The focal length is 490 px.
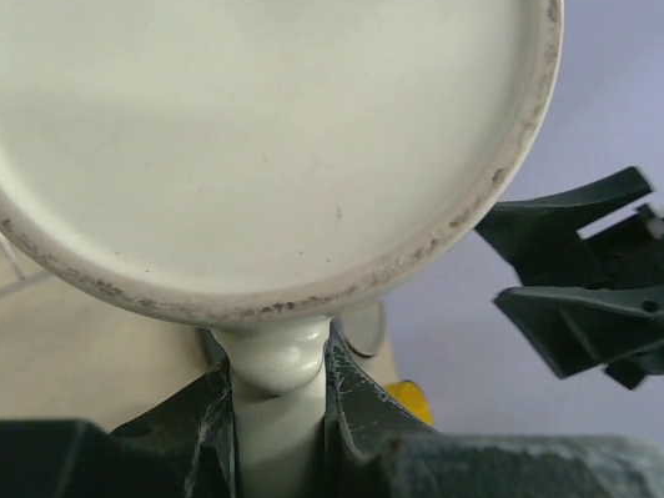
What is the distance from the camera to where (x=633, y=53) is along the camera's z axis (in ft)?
2.130

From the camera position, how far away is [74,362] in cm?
29.1

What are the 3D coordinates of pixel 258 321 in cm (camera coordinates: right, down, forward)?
(-1.1, 1.1, 7.0)

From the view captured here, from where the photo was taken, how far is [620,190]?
31.4 centimetres

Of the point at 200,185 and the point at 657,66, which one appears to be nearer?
the point at 200,185

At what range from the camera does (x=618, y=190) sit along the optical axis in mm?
315

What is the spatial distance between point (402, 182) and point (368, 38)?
24 millimetres

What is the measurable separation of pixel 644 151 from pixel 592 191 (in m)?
0.380

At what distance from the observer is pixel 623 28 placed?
0.662 metres

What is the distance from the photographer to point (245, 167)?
0.074 meters

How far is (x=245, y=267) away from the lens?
71 millimetres

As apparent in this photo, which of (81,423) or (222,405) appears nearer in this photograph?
(81,423)

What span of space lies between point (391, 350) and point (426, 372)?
5.9cm

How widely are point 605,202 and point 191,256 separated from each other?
0.313 meters

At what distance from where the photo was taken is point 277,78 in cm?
7.6

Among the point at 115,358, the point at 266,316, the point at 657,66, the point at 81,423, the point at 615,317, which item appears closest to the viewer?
the point at 81,423

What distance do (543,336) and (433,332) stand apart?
16.71 inches

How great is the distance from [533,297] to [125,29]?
9.37 inches

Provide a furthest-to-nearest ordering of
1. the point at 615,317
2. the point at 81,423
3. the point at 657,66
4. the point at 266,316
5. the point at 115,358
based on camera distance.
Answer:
the point at 657,66
the point at 115,358
the point at 615,317
the point at 266,316
the point at 81,423

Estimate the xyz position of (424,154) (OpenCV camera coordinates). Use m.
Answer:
(0.014, -0.014, 0.075)

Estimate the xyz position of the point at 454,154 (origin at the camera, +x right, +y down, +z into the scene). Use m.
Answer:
(0.019, -0.014, 0.075)

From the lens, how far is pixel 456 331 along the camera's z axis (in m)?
0.686

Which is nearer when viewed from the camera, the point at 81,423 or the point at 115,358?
the point at 81,423
